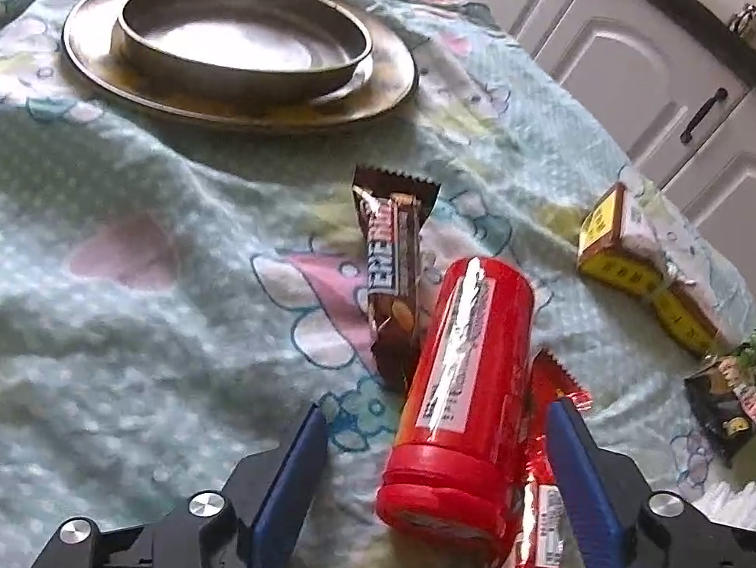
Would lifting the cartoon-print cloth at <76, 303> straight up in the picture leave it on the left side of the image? yes
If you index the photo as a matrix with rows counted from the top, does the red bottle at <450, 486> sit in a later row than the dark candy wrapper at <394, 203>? yes
